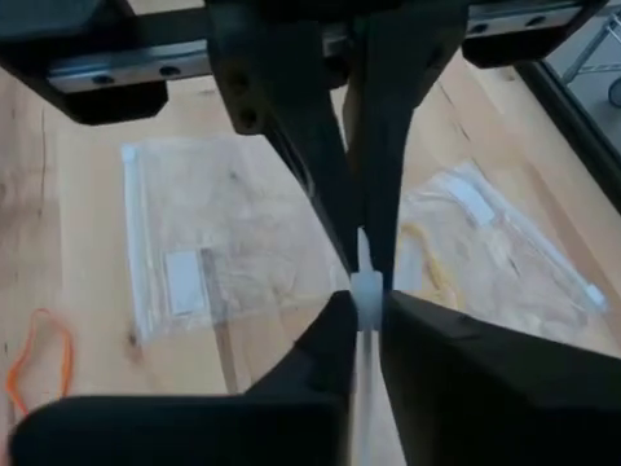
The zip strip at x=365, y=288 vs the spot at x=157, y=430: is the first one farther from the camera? yes
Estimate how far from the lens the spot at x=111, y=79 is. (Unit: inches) 5.2 inches
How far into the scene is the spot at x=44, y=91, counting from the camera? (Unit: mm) 129 millimeters
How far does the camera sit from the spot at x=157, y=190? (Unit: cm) 32.2 centimeters
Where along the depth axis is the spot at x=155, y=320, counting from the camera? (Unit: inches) 10.8 inches
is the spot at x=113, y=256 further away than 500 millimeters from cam no
